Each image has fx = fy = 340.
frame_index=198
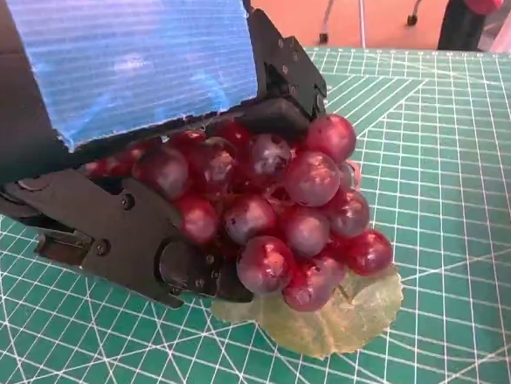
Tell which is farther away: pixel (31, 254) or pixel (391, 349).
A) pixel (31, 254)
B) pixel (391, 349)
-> A)
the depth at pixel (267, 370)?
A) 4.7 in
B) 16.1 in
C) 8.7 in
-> A)
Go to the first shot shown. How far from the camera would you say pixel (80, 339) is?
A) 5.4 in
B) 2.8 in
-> A)
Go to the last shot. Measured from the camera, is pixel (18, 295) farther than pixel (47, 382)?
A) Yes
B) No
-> A)
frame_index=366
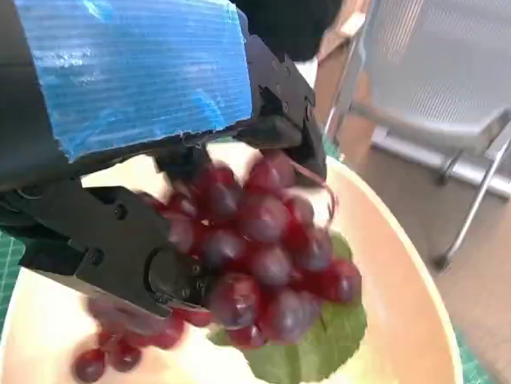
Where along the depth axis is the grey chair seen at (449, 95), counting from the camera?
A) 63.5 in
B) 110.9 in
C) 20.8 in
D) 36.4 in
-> D)
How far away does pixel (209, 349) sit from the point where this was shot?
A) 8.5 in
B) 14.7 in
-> A)
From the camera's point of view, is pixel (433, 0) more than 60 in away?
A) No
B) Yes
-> A)
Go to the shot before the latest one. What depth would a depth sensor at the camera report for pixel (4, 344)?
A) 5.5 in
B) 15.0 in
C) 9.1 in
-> A)
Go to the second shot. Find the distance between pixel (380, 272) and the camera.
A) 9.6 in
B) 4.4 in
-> A)
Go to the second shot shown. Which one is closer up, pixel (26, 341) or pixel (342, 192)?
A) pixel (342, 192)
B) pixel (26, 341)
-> B)
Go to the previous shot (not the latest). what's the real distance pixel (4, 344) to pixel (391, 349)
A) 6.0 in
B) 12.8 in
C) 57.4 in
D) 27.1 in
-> A)
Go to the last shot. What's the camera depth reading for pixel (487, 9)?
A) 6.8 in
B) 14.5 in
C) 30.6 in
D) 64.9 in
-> C)
